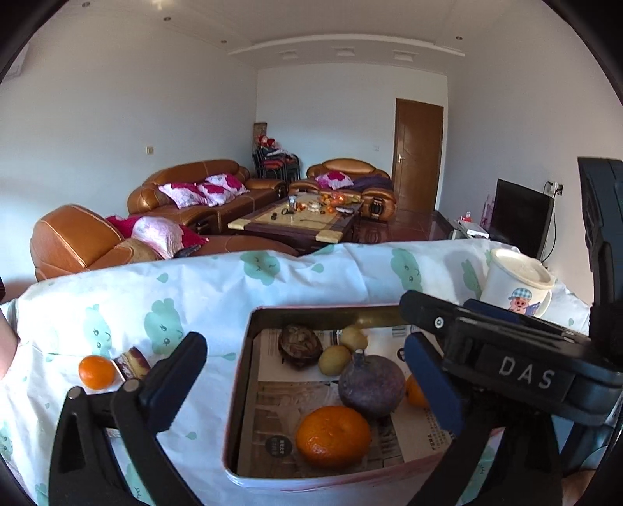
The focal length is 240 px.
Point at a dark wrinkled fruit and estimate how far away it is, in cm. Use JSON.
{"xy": [299, 345], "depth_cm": 19.6}
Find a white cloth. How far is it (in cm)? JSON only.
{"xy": [143, 306], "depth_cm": 20.2}
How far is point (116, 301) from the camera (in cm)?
19.6
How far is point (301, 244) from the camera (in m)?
1.469
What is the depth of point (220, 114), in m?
3.010
